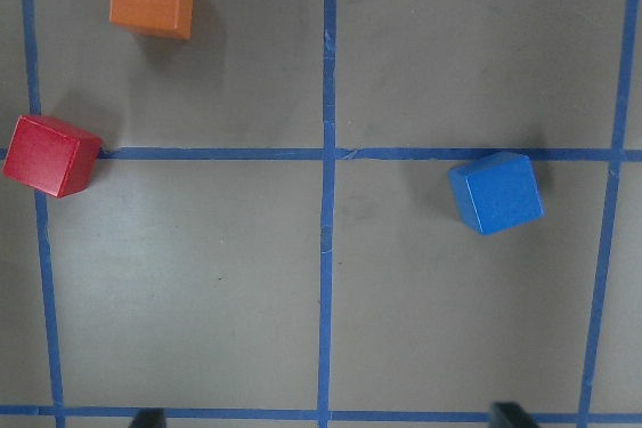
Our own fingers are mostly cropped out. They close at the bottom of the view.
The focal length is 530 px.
Input: How far above or below the gripper's pointing line is the red block in the wrist camera image? Tell me briefly.
Output: You need 83 millimetres up.
Input: How should I move, left or right, to get my gripper in line with the red block? Tell me briefly.
Output: Left!
Input: How far ahead along the tool axis is the red block from the TCP? Tell me briefly.
Output: Close to 250 millimetres.
